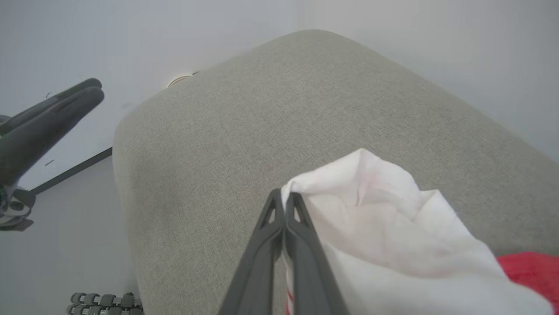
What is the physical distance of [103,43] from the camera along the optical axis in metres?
0.653

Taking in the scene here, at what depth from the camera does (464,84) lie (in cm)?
43.2

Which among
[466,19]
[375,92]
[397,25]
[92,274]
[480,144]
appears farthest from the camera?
[92,274]

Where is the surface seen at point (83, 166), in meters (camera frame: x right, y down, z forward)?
(-0.812, -0.033, 0.872)

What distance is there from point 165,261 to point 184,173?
0.384 ft

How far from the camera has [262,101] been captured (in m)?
0.355

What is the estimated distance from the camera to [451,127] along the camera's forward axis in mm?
280

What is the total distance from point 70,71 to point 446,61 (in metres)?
1.037

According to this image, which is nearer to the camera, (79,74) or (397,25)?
(397,25)

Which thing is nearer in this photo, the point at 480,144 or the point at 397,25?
the point at 480,144

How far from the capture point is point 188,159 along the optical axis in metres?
0.319

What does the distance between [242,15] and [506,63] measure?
81.8 centimetres

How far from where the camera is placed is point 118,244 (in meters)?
0.660

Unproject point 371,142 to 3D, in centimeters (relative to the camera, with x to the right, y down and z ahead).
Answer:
(11.8, -4.0, 27.5)

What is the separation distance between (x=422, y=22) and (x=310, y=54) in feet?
0.832

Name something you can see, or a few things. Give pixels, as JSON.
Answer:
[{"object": "garment", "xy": [393, 245]}]

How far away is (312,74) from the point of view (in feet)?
1.251

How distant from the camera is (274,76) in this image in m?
0.393
